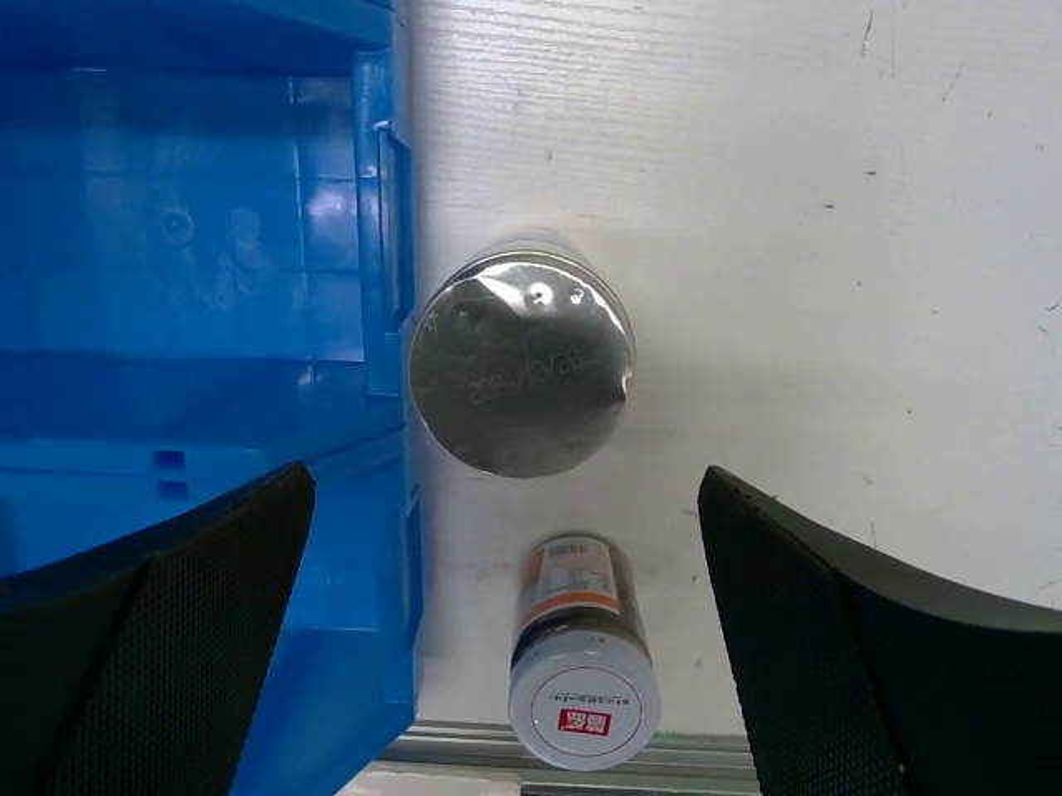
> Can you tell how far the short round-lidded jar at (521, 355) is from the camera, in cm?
The depth is 15.8 cm.
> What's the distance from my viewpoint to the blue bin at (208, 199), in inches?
11.4 in, roughly.
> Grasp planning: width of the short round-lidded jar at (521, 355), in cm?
Approximately 5.8 cm.
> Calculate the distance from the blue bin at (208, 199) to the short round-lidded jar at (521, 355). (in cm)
~21.1 cm
